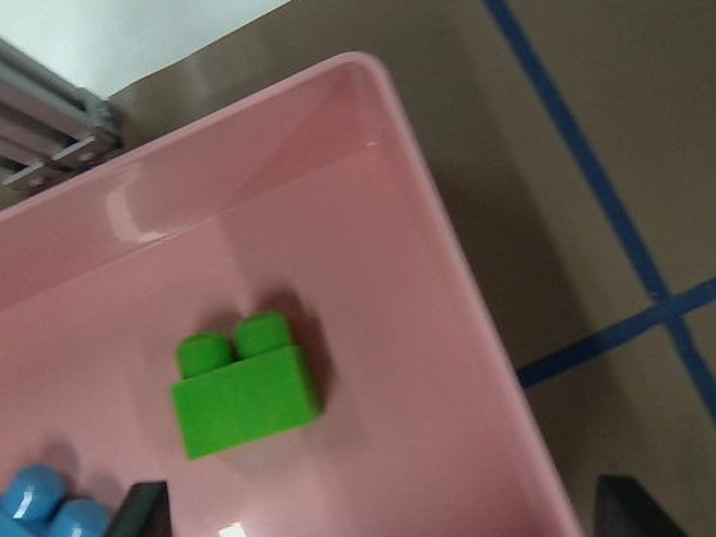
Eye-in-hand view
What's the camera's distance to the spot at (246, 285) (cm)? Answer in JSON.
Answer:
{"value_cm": 37.1}
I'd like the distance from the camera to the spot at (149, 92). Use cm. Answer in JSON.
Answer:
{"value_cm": 38.7}
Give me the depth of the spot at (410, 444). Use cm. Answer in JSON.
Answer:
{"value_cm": 35.4}
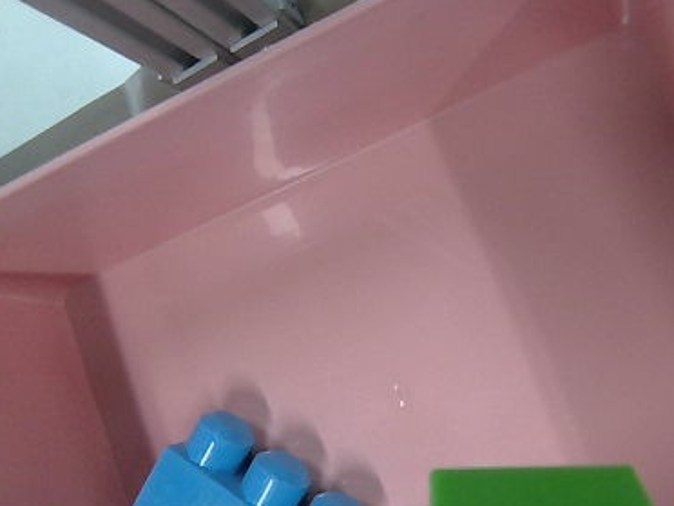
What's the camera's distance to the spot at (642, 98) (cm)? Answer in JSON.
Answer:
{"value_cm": 34.2}
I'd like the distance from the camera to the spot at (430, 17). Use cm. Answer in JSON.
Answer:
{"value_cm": 29.9}
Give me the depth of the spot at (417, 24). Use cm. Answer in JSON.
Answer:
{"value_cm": 30.0}
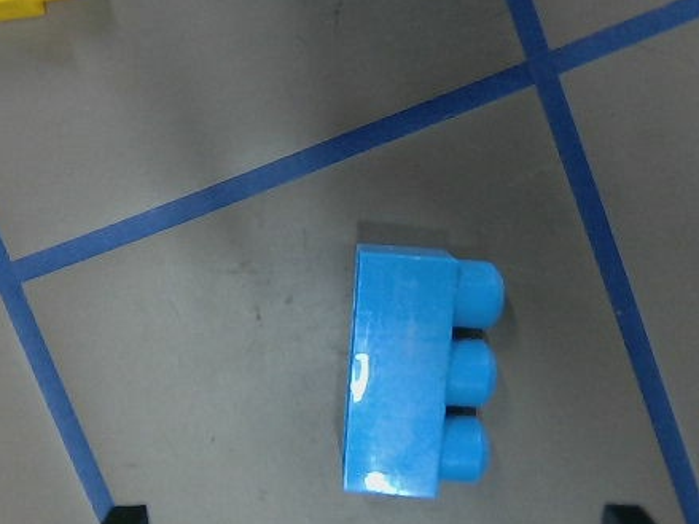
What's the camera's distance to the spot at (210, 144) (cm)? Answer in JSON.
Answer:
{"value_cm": 30.3}
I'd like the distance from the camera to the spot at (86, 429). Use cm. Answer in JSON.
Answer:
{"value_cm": 31.8}
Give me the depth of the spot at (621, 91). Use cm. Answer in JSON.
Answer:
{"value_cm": 30.3}
